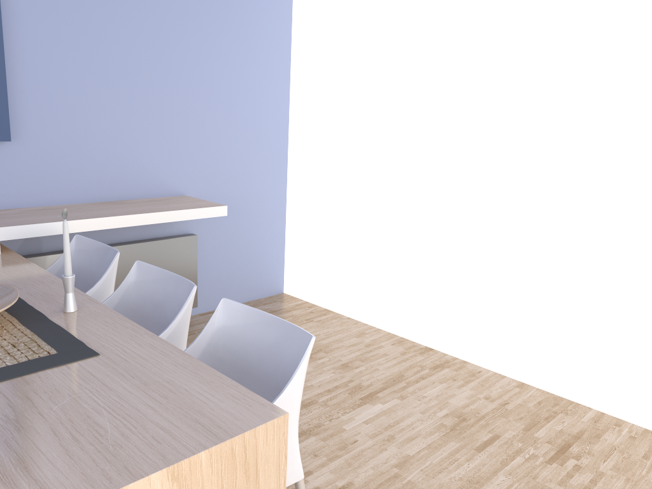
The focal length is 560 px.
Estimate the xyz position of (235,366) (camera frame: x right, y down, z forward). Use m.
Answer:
(-0.30, 0.40, 1.85)

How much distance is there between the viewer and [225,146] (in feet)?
12.6

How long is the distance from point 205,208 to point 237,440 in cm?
222

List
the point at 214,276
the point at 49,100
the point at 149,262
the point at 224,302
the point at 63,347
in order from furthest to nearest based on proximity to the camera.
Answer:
the point at 214,276 → the point at 149,262 → the point at 49,100 → the point at 224,302 → the point at 63,347

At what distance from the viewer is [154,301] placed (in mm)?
2240

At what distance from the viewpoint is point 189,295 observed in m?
1.97

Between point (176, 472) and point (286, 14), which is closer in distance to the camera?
point (176, 472)

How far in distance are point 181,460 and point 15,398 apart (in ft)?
1.59

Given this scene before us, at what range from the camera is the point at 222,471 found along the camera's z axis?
120 cm

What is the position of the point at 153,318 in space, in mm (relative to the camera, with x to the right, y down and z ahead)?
(-682, 294, 2235)

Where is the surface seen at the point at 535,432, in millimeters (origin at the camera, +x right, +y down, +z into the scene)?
(978, 877, 2633)

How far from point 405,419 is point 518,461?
54cm

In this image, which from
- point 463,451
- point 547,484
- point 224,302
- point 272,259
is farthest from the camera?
point 272,259

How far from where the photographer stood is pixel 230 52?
373 centimetres

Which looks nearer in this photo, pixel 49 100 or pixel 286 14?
pixel 49 100

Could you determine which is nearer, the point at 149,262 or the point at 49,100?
the point at 49,100

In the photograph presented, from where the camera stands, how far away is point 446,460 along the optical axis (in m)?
2.38

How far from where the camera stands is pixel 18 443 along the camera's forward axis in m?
1.15

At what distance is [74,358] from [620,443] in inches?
92.8

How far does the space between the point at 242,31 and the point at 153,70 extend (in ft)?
2.36

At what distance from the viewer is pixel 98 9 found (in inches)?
121

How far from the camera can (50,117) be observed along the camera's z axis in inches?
119

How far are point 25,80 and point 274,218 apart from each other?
1.91 metres
